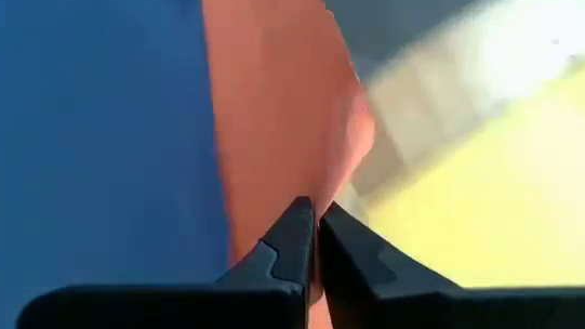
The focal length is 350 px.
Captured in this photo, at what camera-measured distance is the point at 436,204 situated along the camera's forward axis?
265mm

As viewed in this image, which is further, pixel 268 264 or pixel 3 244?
pixel 3 244

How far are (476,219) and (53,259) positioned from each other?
28.8 centimetres

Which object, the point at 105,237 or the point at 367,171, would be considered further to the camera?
the point at 367,171

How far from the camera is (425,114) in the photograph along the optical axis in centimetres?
26.0

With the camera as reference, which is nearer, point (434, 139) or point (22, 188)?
point (22, 188)

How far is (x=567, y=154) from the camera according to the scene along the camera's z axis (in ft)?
1.002

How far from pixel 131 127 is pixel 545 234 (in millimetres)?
332

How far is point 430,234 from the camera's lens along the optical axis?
0.265 meters

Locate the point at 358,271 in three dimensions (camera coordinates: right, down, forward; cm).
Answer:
(1.2, 2.0, 6.5)

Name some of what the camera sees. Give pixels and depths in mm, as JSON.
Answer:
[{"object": "blue sheet", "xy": [78, 120], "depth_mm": 187}]

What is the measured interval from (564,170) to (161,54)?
33.4cm

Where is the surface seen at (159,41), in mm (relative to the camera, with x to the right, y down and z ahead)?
(-77, -71, 198)

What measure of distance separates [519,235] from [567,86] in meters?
0.135

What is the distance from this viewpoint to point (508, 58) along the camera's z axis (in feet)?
0.925

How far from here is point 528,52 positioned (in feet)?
0.945

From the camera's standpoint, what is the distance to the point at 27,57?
0.179 metres

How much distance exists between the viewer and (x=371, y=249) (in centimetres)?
7.2
